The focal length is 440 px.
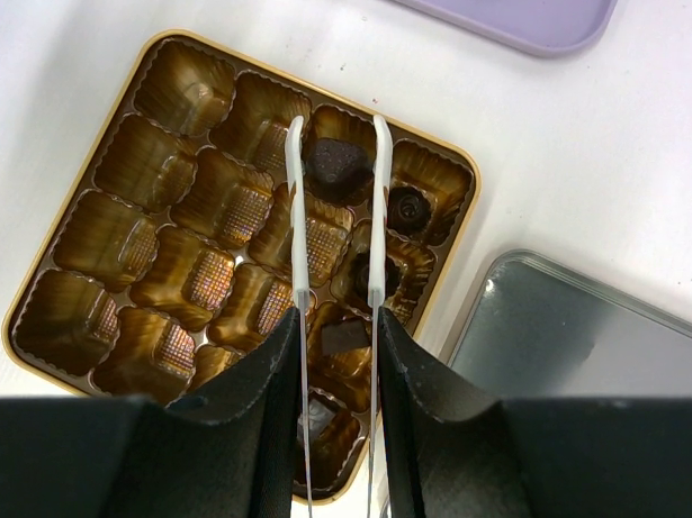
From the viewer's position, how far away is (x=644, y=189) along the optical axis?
264mm

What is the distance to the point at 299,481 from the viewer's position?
206 mm

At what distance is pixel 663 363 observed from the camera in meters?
0.26

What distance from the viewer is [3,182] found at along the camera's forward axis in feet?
0.89

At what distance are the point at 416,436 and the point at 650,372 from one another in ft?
0.84

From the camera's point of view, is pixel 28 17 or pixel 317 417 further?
pixel 28 17

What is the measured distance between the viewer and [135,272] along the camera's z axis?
0.25m

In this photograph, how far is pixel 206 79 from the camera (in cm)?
24.4

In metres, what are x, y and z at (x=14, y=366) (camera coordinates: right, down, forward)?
(-0.199, 0.065, 0.261)

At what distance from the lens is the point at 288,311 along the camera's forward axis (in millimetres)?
145

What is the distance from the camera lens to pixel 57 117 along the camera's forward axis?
0.27 meters

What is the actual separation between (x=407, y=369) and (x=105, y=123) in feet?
0.65

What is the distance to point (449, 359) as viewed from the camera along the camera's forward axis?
25.6 centimetres

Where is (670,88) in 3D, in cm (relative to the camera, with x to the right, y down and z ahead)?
(20.0, -10.6, 26.9)

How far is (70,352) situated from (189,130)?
135 millimetres

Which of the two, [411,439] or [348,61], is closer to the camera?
[411,439]

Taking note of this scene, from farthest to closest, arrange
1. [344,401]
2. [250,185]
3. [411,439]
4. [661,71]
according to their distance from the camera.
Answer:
[661,71] → [250,185] → [344,401] → [411,439]

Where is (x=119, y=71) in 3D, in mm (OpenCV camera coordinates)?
(-143, -119, 275)

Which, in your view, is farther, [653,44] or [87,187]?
[653,44]

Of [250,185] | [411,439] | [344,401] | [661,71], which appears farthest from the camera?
[661,71]

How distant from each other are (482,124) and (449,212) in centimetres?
8.2

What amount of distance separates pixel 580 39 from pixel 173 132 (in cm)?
24.9

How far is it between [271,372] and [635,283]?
0.822 ft
